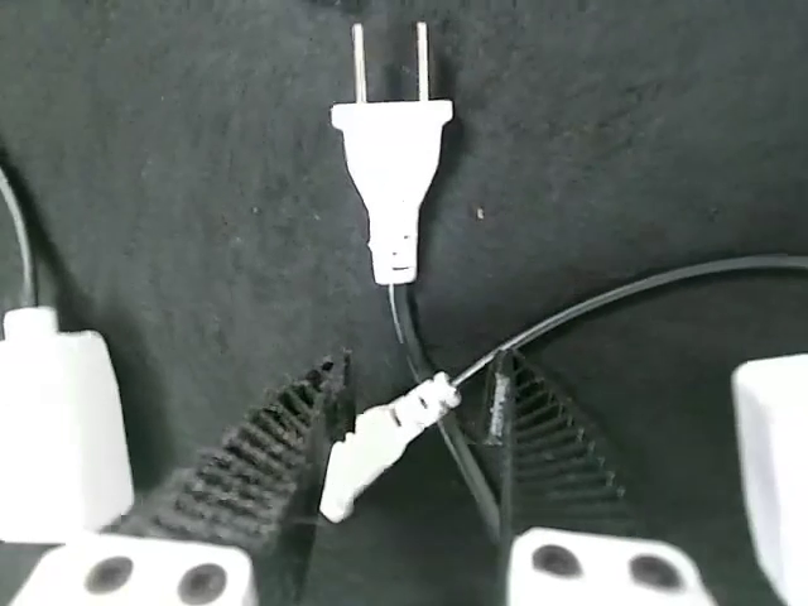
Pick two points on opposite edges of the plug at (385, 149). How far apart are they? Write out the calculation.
Actual span ≈ 2.0 cm
Edges: (344, 140), (438, 162)
Span in pixels = √((438 − 344)² + (162 − 140)²) = 97 px
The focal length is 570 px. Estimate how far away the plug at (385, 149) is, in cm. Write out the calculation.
Distance from the camera = focal length × actual span / span in pixels = 570 × 2.0 / 97 = 11.8 cm
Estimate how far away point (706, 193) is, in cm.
11.8
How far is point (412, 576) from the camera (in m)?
0.151
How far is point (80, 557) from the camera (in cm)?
7.5
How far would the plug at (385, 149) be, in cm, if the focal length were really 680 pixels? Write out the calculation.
Distance from the camera = focal length × actual span / span in pixels = 680 × 2.0 / 97 = 14.0 cm
